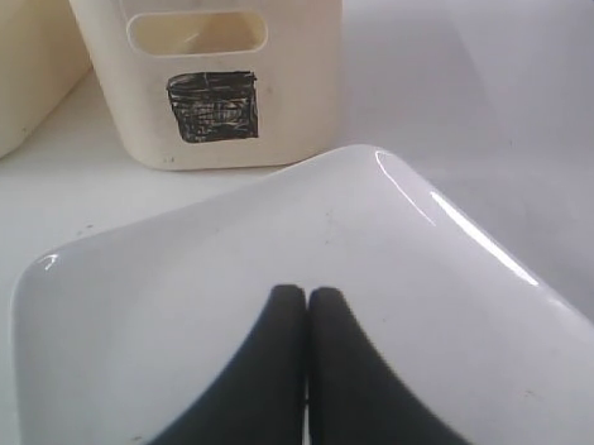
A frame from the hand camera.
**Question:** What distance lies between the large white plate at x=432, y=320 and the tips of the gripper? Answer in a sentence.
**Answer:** It measures 208 millimetres.

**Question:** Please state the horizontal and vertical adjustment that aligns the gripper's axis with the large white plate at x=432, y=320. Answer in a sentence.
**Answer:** It's 67 millimetres right and 112 millimetres down.

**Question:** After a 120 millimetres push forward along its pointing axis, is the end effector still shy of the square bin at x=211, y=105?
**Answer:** yes

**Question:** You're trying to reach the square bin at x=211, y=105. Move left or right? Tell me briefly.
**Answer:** Left, as far as I can tell.

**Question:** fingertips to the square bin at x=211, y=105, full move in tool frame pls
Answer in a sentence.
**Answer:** You'd move 53 millimetres left, 29 millimetres down and 265 millimetres forward.

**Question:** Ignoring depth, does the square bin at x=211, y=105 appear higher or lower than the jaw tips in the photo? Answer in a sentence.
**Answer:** In the photo, the square bin at x=211, y=105 appears higher than the jaw tips.

